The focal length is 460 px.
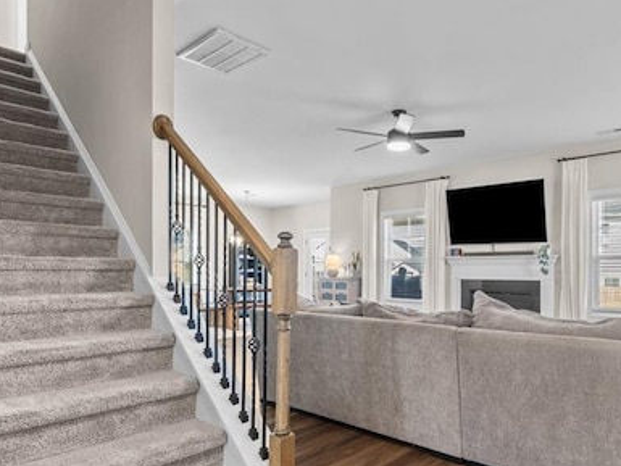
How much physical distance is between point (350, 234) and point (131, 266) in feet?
18.9

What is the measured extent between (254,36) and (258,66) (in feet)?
1.51

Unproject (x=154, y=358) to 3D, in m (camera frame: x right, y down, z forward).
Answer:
(-0.73, 0.61, 2.32)

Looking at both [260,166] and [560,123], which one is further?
[260,166]

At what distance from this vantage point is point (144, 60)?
9.64ft

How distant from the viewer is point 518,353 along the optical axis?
2126mm

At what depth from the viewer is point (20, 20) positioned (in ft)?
18.9

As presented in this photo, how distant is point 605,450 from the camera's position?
1825mm

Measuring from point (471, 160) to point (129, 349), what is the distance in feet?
17.5

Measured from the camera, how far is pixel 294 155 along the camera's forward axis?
6532mm

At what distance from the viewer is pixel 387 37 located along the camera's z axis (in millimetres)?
3247

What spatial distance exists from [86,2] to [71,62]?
1.42 feet

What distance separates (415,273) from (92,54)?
520 cm

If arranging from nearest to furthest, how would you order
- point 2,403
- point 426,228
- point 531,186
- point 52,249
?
point 2,403, point 52,249, point 531,186, point 426,228

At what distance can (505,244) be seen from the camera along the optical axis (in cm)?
594

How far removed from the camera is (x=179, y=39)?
353 cm

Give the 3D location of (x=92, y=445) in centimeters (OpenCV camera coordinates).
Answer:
(-83, 84, 188)

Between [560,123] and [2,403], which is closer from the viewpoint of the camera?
[2,403]

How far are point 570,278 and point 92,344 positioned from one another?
5024 mm

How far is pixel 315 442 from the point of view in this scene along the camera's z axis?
278cm

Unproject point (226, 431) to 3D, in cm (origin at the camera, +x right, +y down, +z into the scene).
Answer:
(-35, 85, 198)

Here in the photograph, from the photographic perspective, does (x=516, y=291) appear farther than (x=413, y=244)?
No

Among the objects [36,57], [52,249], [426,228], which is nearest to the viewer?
[52,249]
